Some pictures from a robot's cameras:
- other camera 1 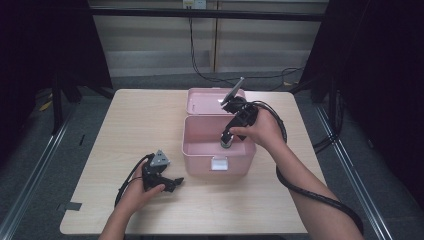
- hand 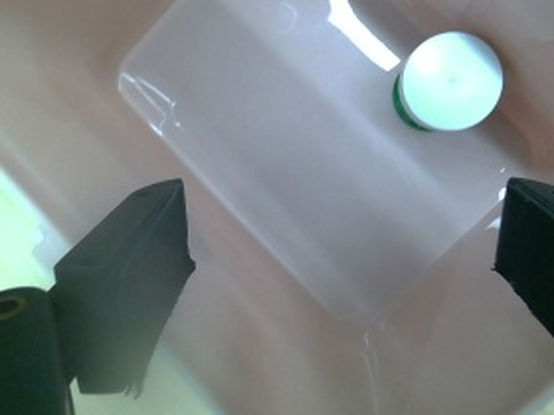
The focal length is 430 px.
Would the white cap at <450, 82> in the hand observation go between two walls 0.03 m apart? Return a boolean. False
